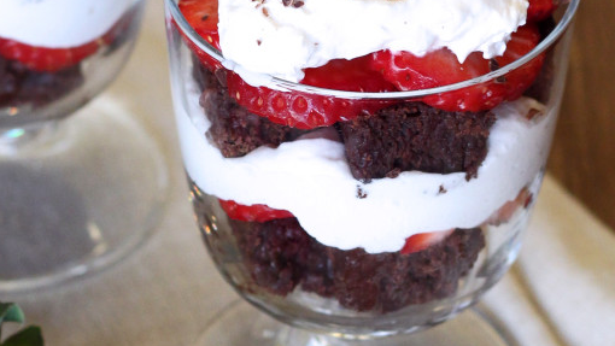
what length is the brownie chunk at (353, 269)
Best guess, 4.5cm.
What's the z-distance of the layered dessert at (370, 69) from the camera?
I'd estimate 40.2cm.
